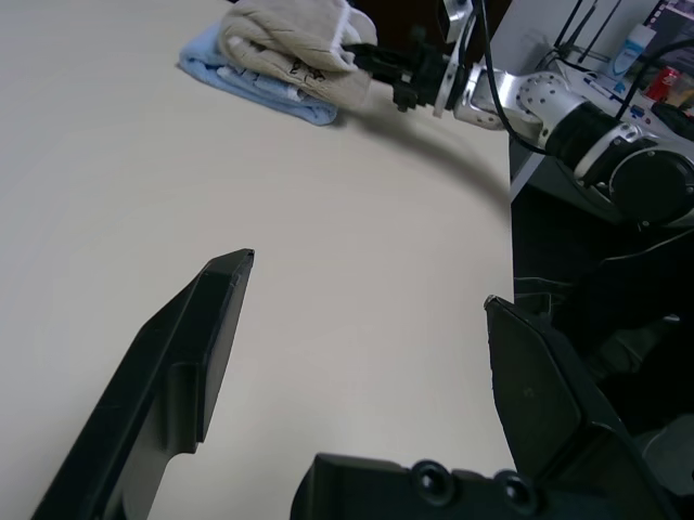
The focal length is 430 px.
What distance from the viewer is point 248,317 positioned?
0.327 m

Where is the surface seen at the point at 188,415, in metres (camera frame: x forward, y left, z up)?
(0.082, 0.030, -0.029)

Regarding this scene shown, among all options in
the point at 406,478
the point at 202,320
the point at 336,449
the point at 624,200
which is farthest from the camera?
the point at 624,200

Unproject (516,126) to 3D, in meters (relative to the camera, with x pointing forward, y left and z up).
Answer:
(0.480, -0.192, 0.154)

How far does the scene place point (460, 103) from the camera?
0.487 metres

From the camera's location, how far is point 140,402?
0.221ft

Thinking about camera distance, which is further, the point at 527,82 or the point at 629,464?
the point at 527,82

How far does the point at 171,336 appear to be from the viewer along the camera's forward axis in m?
0.081

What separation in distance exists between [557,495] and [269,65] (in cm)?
51.1

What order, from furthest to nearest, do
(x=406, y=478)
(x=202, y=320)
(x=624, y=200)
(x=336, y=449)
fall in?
1. (x=624, y=200)
2. (x=336, y=449)
3. (x=202, y=320)
4. (x=406, y=478)

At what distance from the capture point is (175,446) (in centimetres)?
8.4

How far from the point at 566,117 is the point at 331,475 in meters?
0.474

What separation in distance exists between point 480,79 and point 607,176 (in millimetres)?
170

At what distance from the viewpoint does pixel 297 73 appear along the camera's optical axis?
491 millimetres

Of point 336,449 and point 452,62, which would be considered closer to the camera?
point 336,449

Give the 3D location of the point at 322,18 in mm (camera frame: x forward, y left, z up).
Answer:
(486, 27, 279)

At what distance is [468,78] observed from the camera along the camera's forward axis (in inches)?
18.77

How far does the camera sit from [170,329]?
0.083 meters

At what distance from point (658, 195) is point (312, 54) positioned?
0.370m

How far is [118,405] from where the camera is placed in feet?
0.218

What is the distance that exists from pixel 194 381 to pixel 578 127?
464mm

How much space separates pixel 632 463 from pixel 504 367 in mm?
40

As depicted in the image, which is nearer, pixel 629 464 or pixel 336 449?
pixel 629 464
